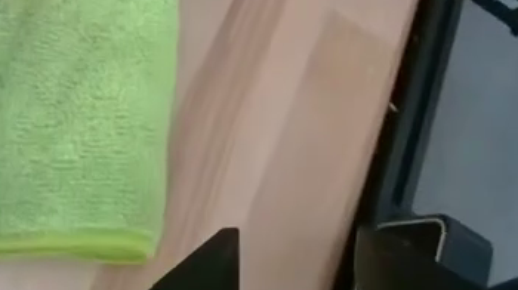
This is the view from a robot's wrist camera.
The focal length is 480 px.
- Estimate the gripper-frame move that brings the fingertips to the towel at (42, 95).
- left 3.3 inches; up 0.9 inches; forward 2.8 inches
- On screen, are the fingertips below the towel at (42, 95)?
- yes
